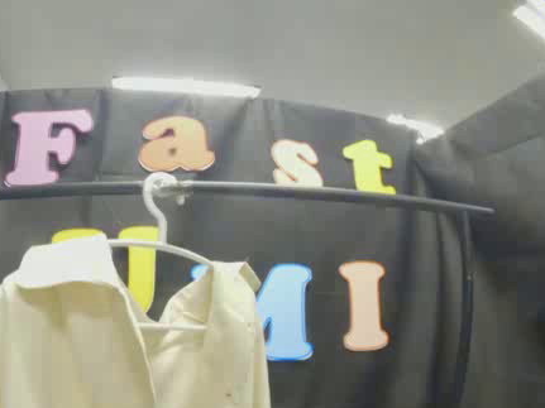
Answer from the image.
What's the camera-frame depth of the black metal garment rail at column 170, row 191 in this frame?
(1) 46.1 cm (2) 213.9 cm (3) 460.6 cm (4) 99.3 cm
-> 1
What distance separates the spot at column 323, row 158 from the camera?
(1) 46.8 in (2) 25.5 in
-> 1
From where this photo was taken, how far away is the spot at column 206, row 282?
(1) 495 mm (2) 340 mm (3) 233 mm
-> 1
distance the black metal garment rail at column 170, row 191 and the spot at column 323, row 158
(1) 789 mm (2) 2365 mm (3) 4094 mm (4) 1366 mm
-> 1
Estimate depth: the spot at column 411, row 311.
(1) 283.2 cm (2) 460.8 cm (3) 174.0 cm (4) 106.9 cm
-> 4
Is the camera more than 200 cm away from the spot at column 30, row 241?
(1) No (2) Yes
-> 1
